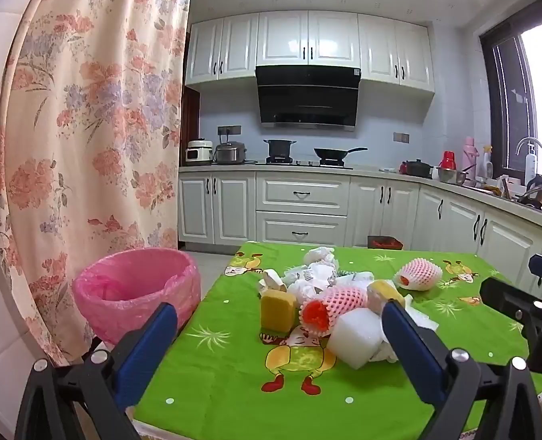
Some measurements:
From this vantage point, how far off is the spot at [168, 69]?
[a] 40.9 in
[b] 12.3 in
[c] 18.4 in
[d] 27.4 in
[d] 27.4 in

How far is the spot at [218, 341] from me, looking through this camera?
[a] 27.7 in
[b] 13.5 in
[b] 13.5 in

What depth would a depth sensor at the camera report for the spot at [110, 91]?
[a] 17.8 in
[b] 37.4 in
[a] 17.8 in

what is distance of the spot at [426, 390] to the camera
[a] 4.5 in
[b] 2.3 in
[b] 2.3 in

